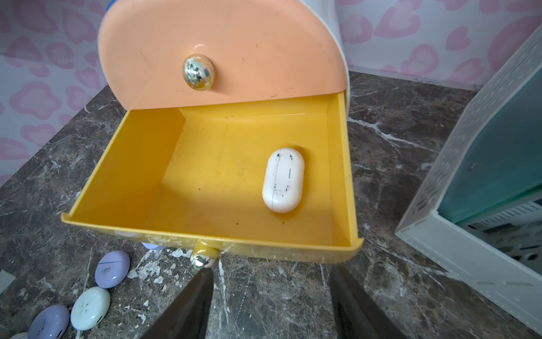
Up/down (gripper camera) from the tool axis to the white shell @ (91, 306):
Down
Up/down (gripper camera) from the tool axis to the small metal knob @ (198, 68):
Up
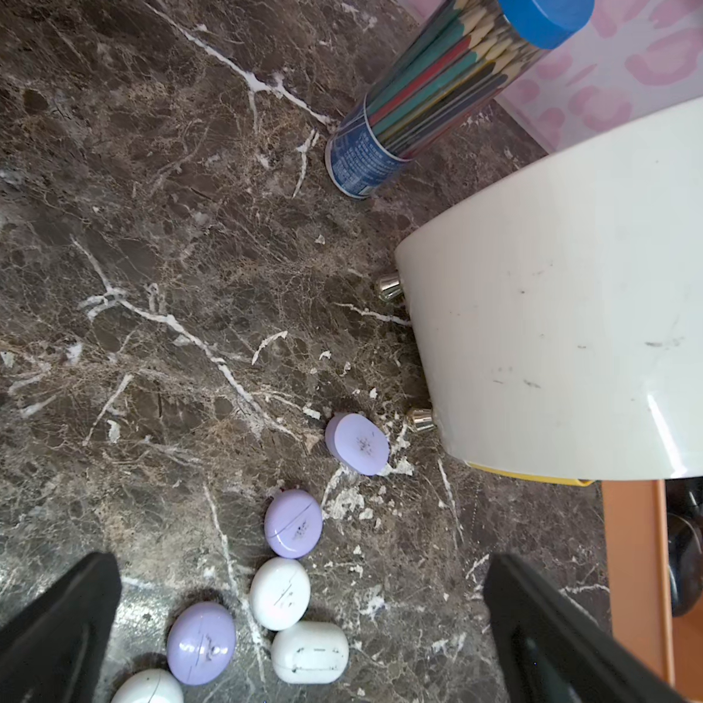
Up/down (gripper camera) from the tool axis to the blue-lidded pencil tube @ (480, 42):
Up
